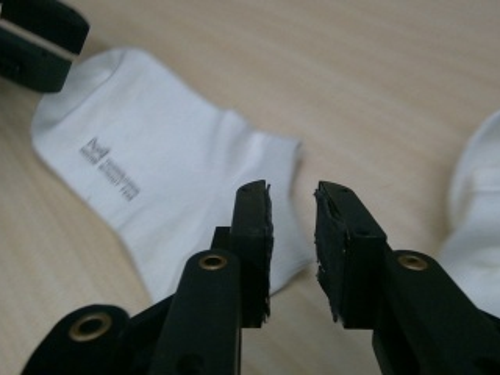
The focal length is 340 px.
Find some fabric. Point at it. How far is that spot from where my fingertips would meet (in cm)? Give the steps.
Where the fingertips would meet: at (288, 207), depth ~ 11.2 cm
Fabric: at (155, 153), depth ~ 17.0 cm
Ahead = object depth - fingertip depth = 17.0 - 11.2 = 5.8 cm
Right of the fingertips ~ -6.2 cm
Down from the fingertips ~ -2.3 cm
Total distance = sqrt(ahead**2 + right**2 + down**2) = sqrt(5.8**2 + (-6.2)**2 + (-2.3)**2) = 8.8 cm
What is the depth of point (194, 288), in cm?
6.4
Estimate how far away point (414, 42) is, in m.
0.196
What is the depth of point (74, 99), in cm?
19.3
